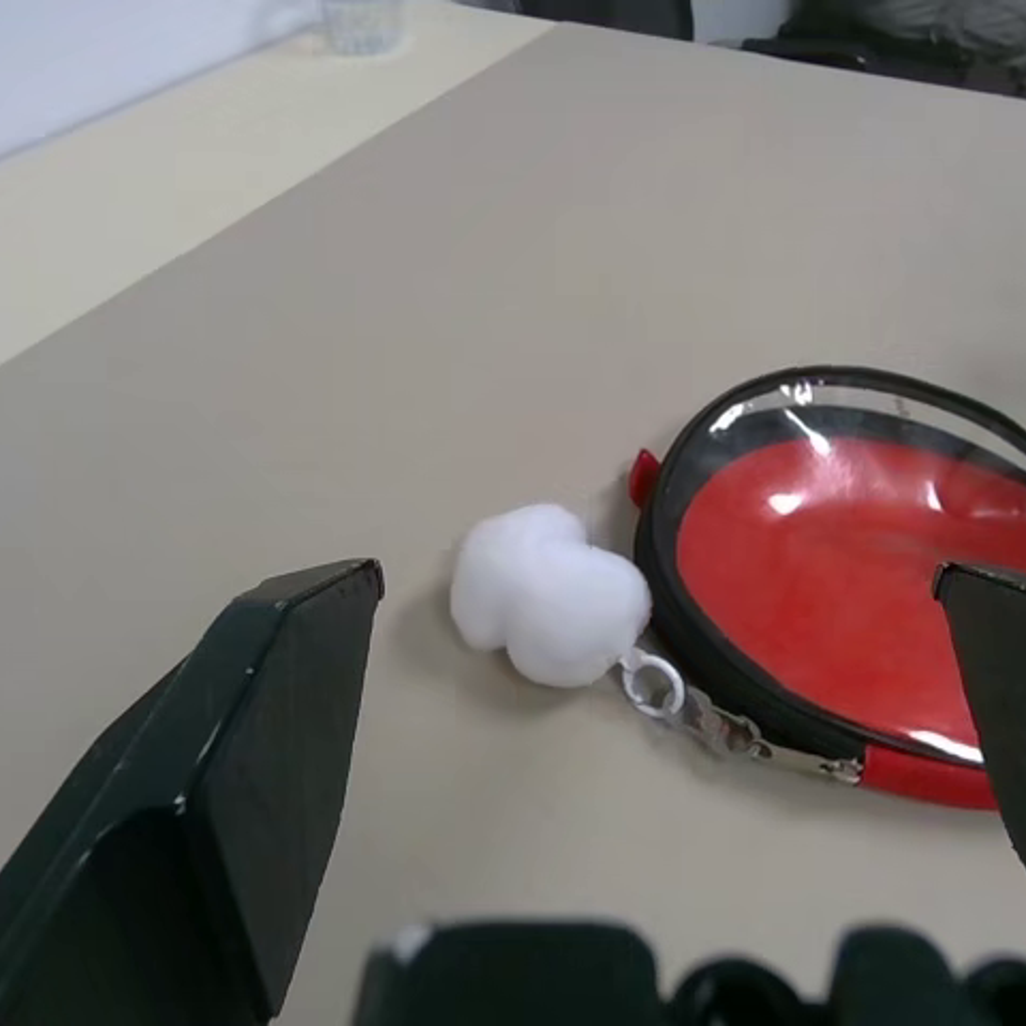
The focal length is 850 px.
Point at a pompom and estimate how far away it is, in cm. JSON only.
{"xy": [537, 593], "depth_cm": 24.4}
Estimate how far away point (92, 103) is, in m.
0.59
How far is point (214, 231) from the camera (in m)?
0.47
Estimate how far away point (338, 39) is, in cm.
69.5
